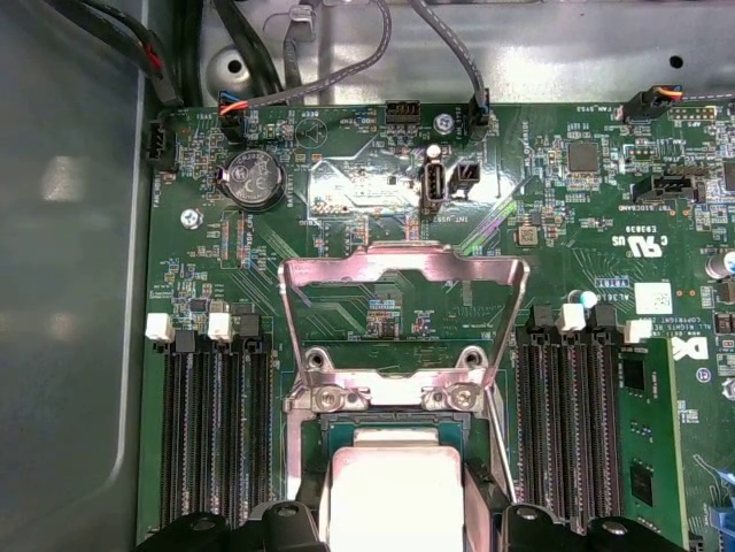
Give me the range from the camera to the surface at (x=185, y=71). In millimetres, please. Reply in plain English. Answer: From where the picture was taken, the surface at (x=185, y=71) is about 188 mm away.
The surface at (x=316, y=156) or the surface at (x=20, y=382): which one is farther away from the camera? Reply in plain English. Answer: Seen from the camera, of the surface at (x=316, y=156) and the surface at (x=20, y=382) the further one is the surface at (x=316, y=156).
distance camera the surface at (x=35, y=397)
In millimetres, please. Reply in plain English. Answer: Along the camera's viewing axis, the surface at (x=35, y=397) is 115 mm out.
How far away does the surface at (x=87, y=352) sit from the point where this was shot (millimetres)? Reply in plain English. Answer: The distance between the lens and the surface at (x=87, y=352) is 137 mm.
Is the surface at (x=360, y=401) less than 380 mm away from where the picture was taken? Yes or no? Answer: yes
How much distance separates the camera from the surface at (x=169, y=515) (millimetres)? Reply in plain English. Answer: Along the camera's viewing axis, the surface at (x=169, y=515) is 155 mm out.
